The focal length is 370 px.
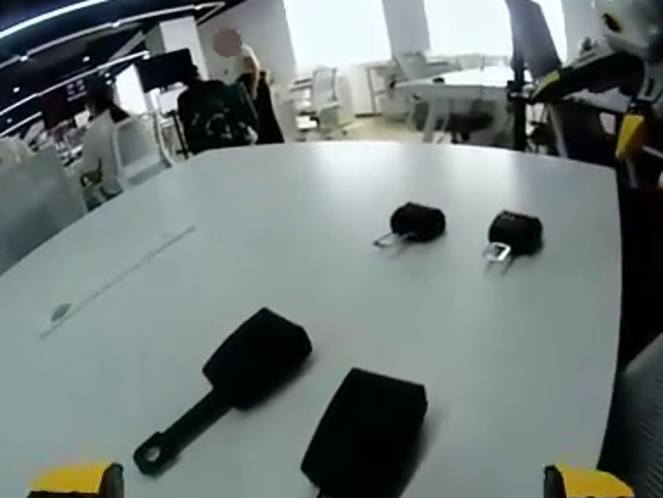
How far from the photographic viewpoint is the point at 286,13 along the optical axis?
162.41 inches

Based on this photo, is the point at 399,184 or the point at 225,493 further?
the point at 399,184

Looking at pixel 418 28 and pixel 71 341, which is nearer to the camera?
pixel 71 341

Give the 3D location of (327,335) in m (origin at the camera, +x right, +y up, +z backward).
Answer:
(-0.003, -0.068, -0.285)

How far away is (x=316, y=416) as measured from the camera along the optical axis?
0.22 m

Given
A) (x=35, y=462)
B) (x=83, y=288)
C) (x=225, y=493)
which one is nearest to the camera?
(x=225, y=493)

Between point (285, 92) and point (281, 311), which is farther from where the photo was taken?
point (285, 92)

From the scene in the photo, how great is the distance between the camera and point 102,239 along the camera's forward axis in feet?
2.00

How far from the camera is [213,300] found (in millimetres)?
358

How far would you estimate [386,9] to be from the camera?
3418 mm

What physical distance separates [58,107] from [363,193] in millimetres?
4739

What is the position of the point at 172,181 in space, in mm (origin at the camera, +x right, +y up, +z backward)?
(-387, 172, -844)

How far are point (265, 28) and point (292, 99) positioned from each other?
1328mm

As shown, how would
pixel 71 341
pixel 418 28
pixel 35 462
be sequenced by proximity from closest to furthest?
pixel 35 462 → pixel 71 341 → pixel 418 28

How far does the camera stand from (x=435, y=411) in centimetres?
20.6

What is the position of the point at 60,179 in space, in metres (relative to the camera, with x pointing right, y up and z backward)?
(-0.818, 0.234, -0.896)

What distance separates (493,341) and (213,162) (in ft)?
2.77

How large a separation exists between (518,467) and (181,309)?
1.080 feet

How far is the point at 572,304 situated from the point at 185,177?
0.83 metres

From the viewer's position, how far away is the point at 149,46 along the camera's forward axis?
4594 mm

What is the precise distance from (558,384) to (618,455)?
0.07 m

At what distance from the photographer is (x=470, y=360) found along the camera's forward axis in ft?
0.77

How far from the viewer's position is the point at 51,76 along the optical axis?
409.8 centimetres
